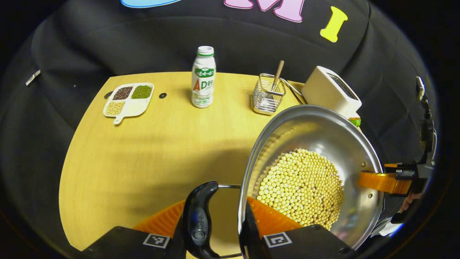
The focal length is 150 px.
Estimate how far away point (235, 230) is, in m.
0.240
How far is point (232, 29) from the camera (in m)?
0.465
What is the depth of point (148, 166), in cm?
31.3
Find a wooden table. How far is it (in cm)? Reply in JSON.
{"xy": [140, 157], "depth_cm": 32.3}
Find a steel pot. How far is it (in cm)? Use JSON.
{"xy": [312, 133], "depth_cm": 20.0}
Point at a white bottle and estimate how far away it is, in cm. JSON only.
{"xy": [202, 78], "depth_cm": 34.5}
